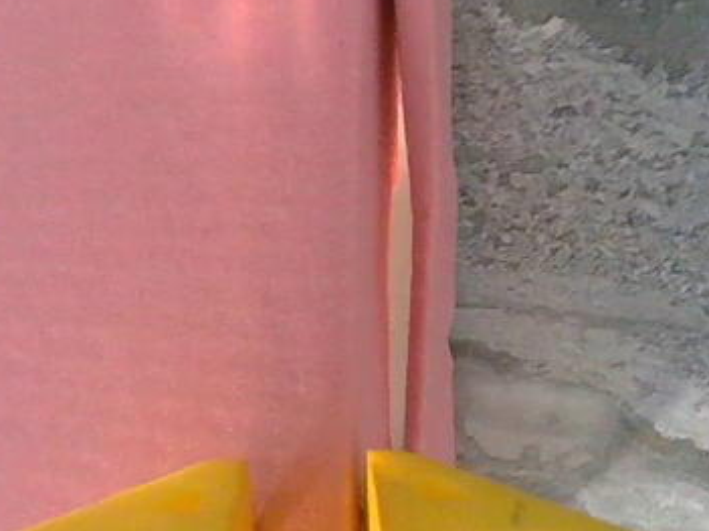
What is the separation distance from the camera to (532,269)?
0.429ft

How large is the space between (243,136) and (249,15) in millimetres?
16

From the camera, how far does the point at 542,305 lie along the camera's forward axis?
0.433ft

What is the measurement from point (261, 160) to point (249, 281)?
1.5 centimetres

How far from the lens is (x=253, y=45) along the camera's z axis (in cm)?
9.9

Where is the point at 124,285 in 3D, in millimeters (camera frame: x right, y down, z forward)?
(-31, 3, 106)

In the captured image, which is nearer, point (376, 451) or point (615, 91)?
point (376, 451)

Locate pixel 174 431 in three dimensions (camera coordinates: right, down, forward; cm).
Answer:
(-2.4, 2.1, 10.4)

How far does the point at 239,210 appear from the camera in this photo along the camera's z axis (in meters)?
0.100

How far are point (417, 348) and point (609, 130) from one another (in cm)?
4.5

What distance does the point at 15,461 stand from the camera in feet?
0.373

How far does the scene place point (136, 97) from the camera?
10.5cm

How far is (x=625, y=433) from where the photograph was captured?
5.24 inches

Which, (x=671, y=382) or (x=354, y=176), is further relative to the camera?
(x=671, y=382)

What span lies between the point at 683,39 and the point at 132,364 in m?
0.091

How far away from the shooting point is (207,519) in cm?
7.6

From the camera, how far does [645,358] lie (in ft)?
0.424

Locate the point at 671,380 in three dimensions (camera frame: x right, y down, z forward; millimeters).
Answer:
(49, 18, 129)

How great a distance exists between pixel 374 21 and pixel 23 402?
0.073 metres
